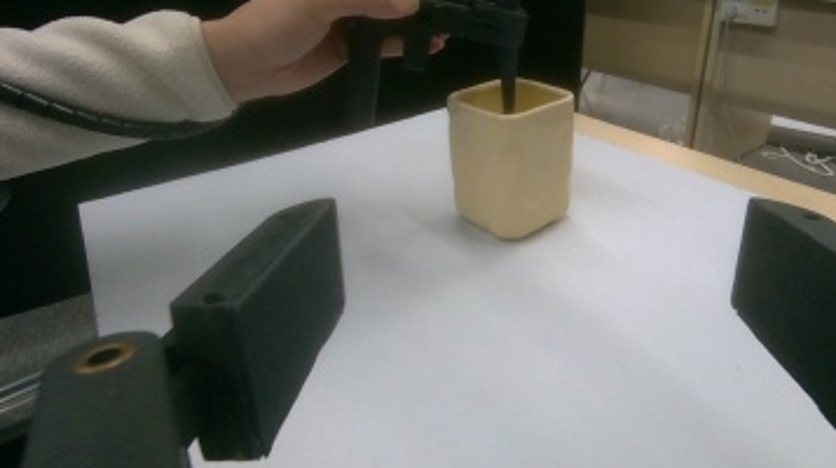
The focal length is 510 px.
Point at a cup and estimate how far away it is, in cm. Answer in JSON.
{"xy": [511, 148], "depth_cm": 37.1}
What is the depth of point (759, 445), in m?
0.25
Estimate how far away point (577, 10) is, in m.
1.33
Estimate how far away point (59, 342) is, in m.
1.19
